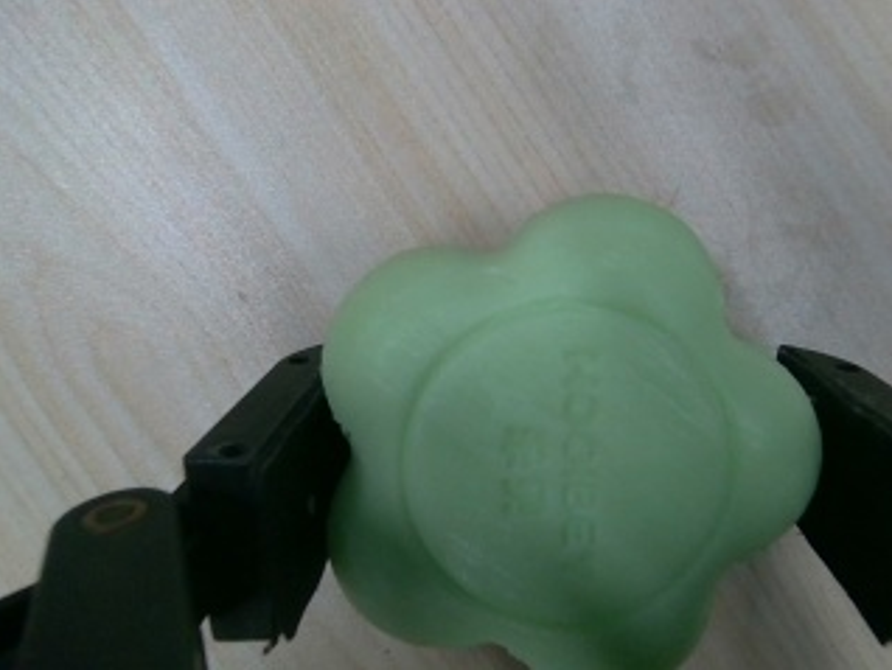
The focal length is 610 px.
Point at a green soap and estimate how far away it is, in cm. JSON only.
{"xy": [587, 438], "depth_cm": 6.1}
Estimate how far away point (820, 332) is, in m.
0.105
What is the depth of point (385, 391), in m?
0.064
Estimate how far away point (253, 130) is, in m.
0.101
